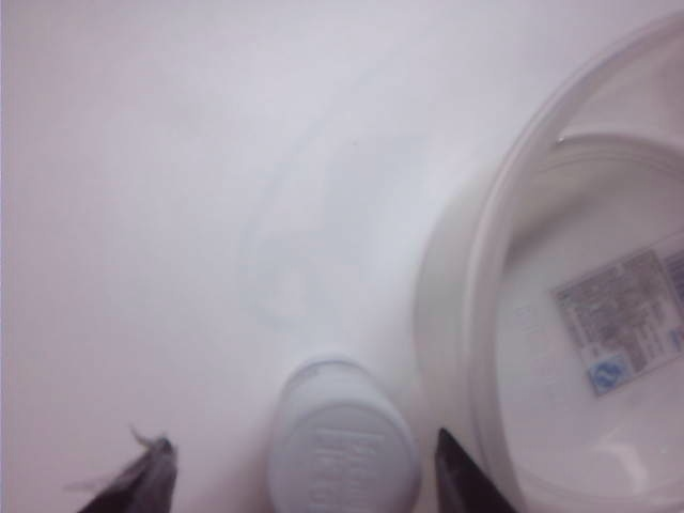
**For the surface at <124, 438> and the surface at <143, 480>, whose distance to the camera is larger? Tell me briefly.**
I think the surface at <124, 438>.

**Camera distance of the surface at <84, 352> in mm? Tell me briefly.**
The depth is 154 millimeters.

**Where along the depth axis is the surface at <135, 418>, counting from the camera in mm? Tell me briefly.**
Around 155 millimeters.

